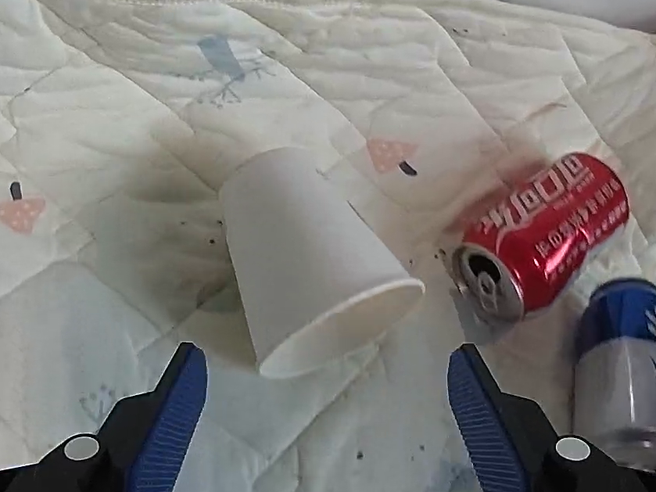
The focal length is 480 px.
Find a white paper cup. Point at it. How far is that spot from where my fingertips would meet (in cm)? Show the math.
Where the fingertips would meet: pixel (327, 356), depth ≈ 13.1 cm
White paper cup: pixel (317, 265), depth ≈ 17.6 cm
Ahead = object depth − fingertip depth = 17.6 − 13.1 = 4.5 cm
Right of the fingertips ≈ -0.4 cm
Down from the fingertips ≈ -2.2 cm
Total distance = √(ahead² + right² + down²) = √(4.5² + (-0.4)² + (-2.2)²) = 5.0 cm
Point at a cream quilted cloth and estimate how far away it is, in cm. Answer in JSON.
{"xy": [27, 163], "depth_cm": 21.4}
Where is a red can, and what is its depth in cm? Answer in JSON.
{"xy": [547, 226], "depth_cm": 23.2}
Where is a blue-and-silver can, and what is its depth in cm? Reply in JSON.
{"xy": [625, 367], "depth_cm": 22.0}
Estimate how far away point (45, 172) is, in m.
0.217
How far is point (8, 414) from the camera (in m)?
0.157
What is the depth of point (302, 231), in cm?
18.6
